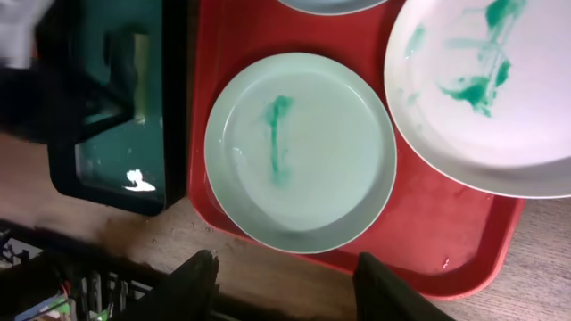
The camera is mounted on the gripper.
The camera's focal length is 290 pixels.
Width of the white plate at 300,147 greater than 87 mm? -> yes
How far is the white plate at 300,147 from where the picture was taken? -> 286 mm
